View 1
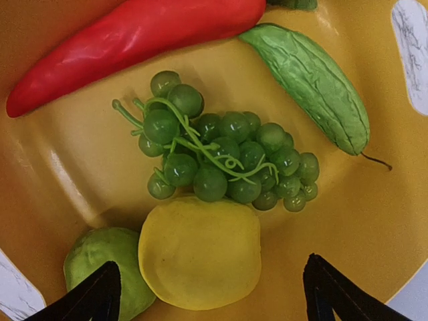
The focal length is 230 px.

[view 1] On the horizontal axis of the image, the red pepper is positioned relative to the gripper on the left.
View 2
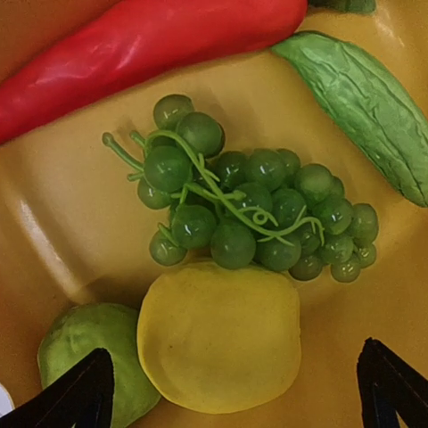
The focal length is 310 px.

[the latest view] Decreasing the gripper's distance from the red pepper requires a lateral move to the left.
